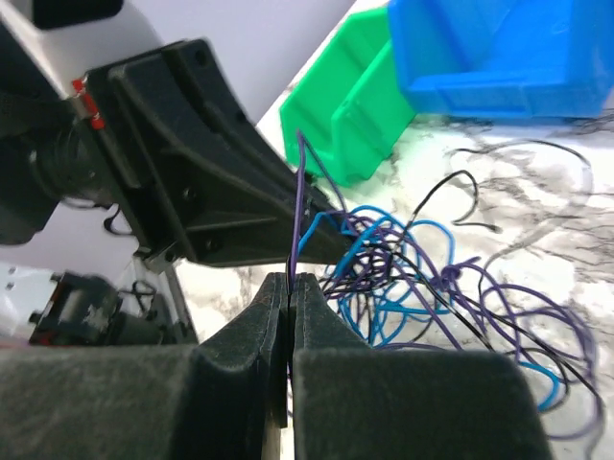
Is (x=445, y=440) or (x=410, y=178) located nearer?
(x=445, y=440)

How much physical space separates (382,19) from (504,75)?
0.587ft

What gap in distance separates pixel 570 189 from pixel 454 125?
0.13 meters

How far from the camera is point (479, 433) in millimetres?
29

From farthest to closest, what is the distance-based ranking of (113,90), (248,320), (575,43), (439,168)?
1. (439,168)
2. (575,43)
3. (113,90)
4. (248,320)

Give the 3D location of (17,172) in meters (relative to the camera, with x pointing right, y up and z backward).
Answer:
(-0.168, 0.035, -0.214)

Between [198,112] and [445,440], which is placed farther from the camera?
[198,112]

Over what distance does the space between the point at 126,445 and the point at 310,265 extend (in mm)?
352

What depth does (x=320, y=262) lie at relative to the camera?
0.18 metres

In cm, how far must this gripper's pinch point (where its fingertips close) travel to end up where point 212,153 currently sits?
6.5

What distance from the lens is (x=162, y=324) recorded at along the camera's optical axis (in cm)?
49.7

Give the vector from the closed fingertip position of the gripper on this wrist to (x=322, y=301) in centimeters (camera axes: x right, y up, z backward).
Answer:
(1.0, 0.0, 4.0)

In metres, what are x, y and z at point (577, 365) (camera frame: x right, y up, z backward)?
(0.142, -0.071, -0.198)

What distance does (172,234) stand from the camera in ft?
0.64

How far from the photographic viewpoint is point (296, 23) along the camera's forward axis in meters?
0.68

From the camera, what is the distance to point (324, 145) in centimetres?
46.0

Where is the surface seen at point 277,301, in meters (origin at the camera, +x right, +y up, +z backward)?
(-0.009, -0.020, -0.108)

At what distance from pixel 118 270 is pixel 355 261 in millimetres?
670

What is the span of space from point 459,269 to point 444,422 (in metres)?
0.26

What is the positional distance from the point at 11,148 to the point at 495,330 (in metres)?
0.30

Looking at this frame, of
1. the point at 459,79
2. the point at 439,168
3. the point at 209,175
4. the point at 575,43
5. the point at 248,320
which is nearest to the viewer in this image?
the point at 248,320

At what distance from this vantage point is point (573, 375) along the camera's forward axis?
19.7 cm

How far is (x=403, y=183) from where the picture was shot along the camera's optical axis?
1.156 ft

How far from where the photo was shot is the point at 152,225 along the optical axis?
18.7 centimetres

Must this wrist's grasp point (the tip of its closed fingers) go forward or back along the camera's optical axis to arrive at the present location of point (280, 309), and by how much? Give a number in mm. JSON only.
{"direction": "back", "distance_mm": 47}

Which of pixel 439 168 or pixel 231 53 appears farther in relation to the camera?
pixel 231 53

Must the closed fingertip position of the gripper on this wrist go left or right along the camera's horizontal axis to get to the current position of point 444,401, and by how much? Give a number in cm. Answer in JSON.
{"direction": "right", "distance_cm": 1.7}
